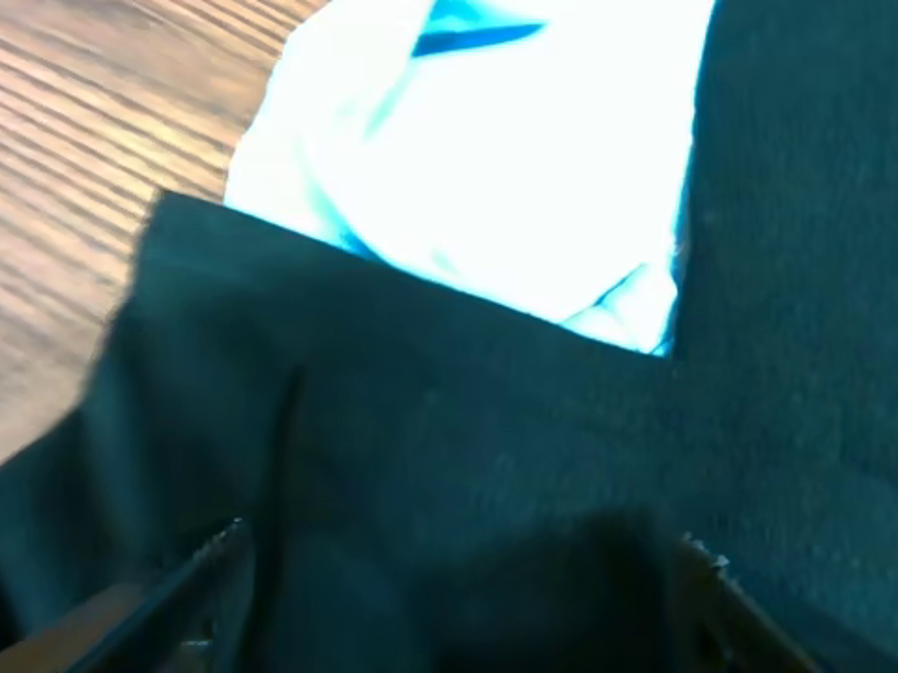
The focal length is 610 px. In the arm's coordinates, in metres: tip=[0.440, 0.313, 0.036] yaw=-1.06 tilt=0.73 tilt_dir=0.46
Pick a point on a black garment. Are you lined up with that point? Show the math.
Black garment: pixel (444, 445)
Spot straight below the gripper: (454, 545)
Offset right in the image ≈ -0.002 m
Offset up in the image ≈ 0.019 m
Image right, in the arm's axes = (cos(yaw), sin(yaw)) = (cos(-1.06), sin(-1.06)) = (0.489, -0.872)
Image up, in the arm's axes = (-sin(yaw), cos(yaw)) = (0.872, 0.489)
Move = offset right × image right + offset up × image up = -0.002 × (0.489, -0.872) + 0.019 × (0.872, 0.489) = (0.016, 0.011) m
Target = tip + move = (0.440, 0.313) + (0.016, 0.011) = (0.456, 0.324) m
Length of the move = √(0.016² + 0.011²) = 0.019 m
Lined up (within 0.02 m)? 0.019 < 0.02, so yes
